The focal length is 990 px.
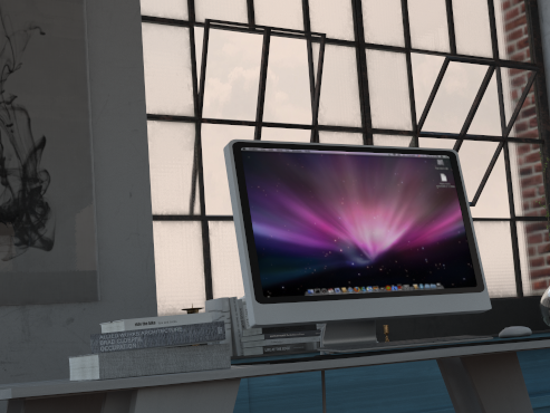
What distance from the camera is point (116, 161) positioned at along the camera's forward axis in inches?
159

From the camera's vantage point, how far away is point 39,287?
12.4 ft

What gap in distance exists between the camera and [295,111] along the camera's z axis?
4.80 metres

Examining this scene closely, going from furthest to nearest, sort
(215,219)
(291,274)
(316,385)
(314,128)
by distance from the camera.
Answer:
(314,128) → (215,219) → (316,385) → (291,274)

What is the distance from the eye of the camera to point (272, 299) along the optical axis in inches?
94.3

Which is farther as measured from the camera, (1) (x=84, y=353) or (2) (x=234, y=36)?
(2) (x=234, y=36)

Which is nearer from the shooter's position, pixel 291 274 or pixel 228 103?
pixel 291 274

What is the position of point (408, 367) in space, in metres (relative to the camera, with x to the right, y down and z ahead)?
(0.55, 0.66, 4.01)

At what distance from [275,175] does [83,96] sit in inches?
66.4

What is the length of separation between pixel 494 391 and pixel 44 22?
2218mm

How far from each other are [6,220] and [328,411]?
1396 mm

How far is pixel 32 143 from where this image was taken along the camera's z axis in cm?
387

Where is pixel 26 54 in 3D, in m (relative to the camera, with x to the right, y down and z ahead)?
(-0.94, -0.58, 3.91)

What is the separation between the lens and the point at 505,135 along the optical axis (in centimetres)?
541

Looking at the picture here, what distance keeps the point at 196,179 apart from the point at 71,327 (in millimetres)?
994

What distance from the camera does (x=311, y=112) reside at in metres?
4.84

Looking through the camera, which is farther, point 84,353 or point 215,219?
point 215,219

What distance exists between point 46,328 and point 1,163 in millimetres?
633

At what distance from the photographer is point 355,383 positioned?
388cm

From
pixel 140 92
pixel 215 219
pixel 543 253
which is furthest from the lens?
pixel 543 253

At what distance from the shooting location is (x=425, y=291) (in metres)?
2.59

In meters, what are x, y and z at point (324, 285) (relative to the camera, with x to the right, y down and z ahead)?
(0.12, 0.20, 2.47)

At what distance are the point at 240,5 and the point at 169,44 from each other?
438 mm
